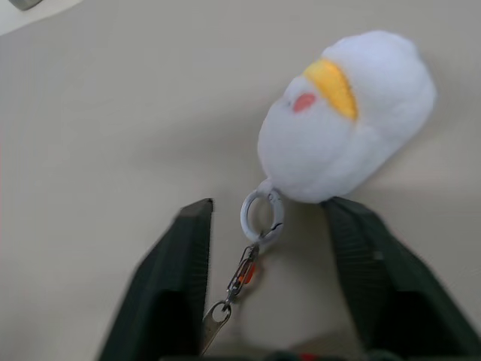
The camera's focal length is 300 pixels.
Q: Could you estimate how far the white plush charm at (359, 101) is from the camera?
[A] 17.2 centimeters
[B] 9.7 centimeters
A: B
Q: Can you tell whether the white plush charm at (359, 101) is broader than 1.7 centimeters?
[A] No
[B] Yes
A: B
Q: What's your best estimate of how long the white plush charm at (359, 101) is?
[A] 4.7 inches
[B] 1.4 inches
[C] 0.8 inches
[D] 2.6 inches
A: D
